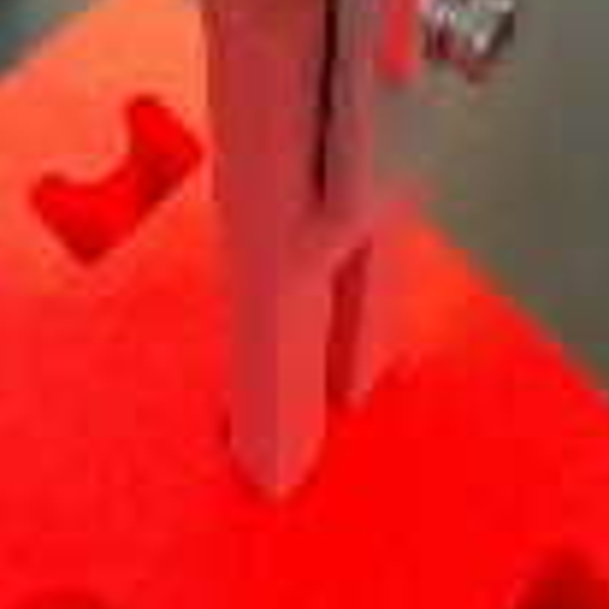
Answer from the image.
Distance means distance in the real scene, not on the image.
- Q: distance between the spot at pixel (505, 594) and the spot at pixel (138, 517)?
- 0.078 m
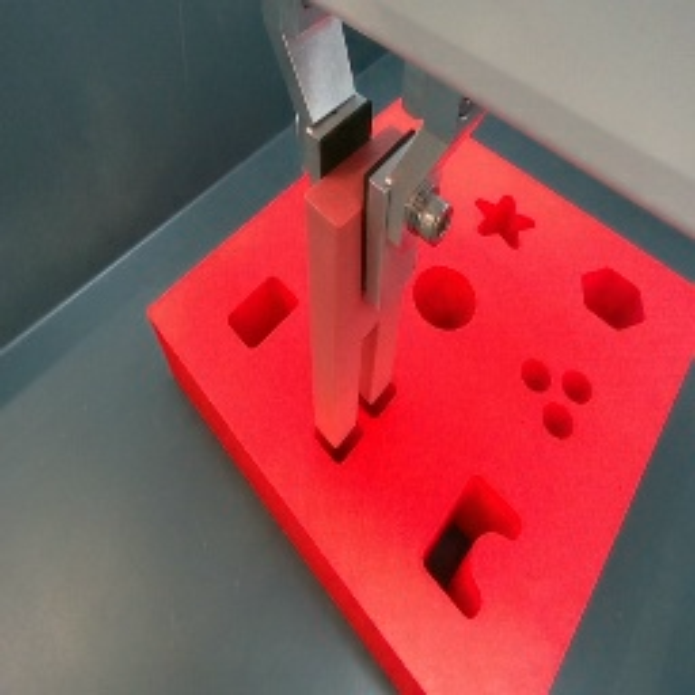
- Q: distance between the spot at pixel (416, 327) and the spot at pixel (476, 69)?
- 0.159 m
